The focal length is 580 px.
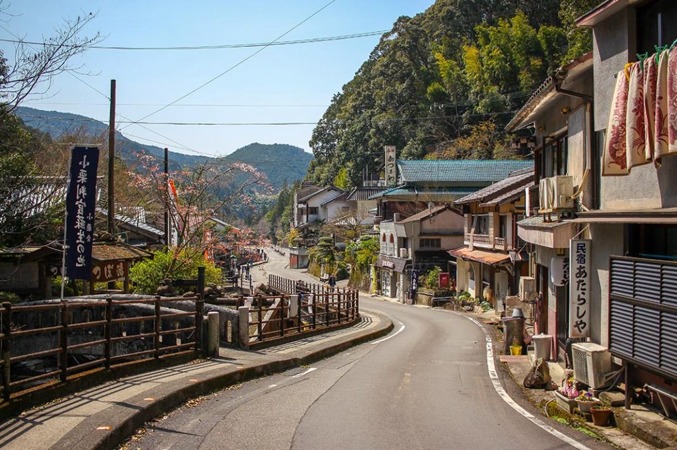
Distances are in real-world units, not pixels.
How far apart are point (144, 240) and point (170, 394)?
23615mm

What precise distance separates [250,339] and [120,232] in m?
16.6

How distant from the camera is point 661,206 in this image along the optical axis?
25.4 feet

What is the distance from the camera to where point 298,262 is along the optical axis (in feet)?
258

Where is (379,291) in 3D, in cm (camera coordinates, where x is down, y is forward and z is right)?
(589, 5112, 359)

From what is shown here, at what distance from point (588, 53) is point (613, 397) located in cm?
567

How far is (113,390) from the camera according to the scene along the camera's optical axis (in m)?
8.90

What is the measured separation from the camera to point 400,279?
44.3 metres

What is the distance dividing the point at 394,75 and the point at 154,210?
4034 cm

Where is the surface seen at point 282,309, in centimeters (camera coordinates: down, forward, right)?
(240, 1647, -159)

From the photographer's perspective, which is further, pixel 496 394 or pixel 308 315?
pixel 308 315

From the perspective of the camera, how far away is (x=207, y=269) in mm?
26562

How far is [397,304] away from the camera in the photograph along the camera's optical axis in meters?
41.9

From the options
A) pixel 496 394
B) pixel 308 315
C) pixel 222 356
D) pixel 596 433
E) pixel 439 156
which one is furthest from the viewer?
pixel 439 156

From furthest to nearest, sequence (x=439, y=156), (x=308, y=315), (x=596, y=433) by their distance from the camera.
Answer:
(x=439, y=156)
(x=308, y=315)
(x=596, y=433)

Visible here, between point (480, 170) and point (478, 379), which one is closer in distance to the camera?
point (478, 379)

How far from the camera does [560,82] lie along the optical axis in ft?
34.3

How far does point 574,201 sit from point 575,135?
1332 millimetres

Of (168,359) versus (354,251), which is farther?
(354,251)

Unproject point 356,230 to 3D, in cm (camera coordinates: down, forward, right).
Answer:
(65, 6303, 190)

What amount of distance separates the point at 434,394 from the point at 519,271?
19436mm

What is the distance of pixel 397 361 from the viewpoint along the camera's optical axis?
1488cm

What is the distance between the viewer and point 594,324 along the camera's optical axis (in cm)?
994
